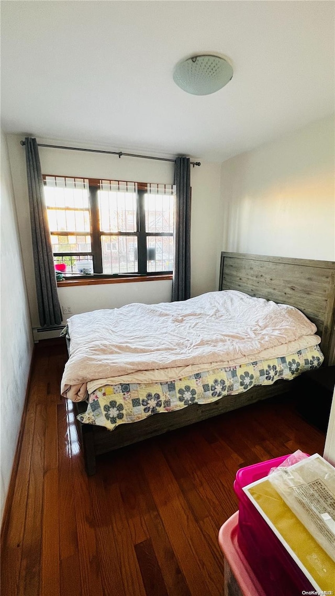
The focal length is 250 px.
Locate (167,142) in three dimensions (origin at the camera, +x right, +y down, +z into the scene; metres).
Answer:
(0.00, -1.87, 2.97)

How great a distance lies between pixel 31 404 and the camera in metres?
2.20

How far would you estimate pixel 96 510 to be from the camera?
1.33 metres

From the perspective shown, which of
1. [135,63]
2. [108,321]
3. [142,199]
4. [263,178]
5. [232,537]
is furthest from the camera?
[142,199]

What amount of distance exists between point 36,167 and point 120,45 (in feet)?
5.84

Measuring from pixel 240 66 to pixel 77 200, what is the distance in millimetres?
2290

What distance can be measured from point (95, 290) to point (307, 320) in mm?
2608

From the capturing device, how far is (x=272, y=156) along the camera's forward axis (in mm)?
2809

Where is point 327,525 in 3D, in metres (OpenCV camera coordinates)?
(0.37, 0.52, 0.57)

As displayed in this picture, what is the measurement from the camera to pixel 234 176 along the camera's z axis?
11.4 ft

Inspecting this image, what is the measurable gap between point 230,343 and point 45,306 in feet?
7.64

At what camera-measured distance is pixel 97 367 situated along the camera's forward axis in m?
1.55

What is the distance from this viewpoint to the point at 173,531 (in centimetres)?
124

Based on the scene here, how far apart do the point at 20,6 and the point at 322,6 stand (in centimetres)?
149

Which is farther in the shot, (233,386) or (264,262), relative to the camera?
(264,262)

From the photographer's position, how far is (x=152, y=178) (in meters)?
3.47

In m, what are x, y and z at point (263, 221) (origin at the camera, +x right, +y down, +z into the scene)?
(1.17, -0.93, 3.02)

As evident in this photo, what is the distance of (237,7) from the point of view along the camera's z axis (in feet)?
4.00

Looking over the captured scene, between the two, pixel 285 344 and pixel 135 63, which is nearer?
pixel 135 63

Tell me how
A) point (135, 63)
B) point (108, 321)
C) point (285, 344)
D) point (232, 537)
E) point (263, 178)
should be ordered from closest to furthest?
point (232, 537) → point (135, 63) → point (285, 344) → point (108, 321) → point (263, 178)

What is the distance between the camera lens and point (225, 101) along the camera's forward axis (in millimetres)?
2039

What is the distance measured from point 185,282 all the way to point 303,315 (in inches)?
70.1

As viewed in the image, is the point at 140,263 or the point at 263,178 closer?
the point at 263,178
